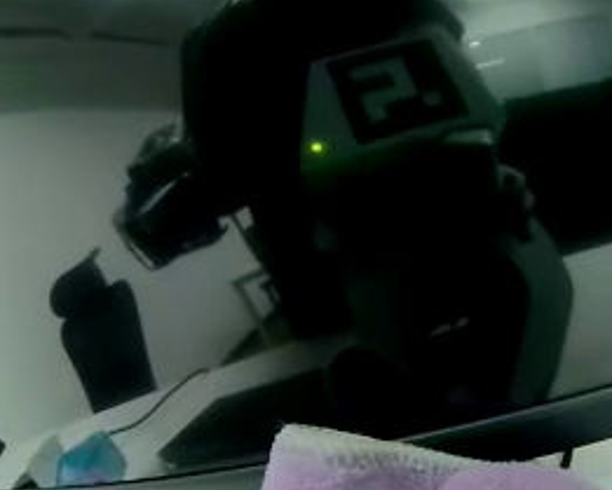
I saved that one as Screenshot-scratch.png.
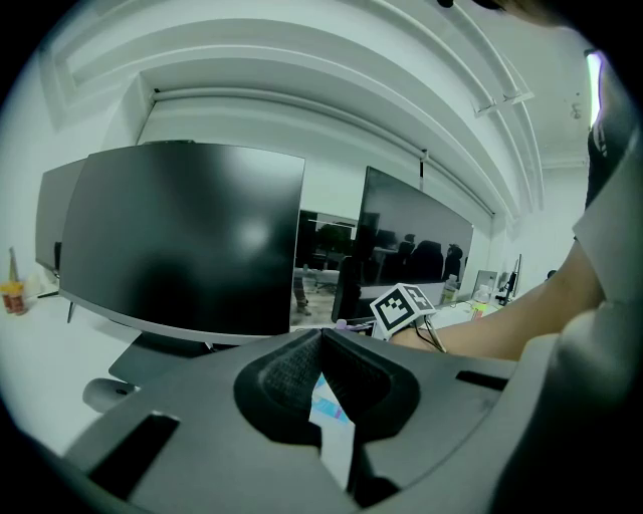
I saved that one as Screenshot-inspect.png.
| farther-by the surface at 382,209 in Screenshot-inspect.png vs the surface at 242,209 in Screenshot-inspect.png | 10.8 cm. |
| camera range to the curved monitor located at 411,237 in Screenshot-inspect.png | 37.1 cm. |
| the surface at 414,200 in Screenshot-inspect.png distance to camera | 35.3 cm. |
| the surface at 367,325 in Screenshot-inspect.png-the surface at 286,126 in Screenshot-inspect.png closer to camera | The surface at 367,325 in Screenshot-inspect.png. |
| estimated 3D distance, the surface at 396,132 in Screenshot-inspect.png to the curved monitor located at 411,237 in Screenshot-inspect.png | 86.6 cm. |
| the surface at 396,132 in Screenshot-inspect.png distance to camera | 75.1 cm. |
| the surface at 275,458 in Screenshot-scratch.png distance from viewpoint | 9.3 cm. |
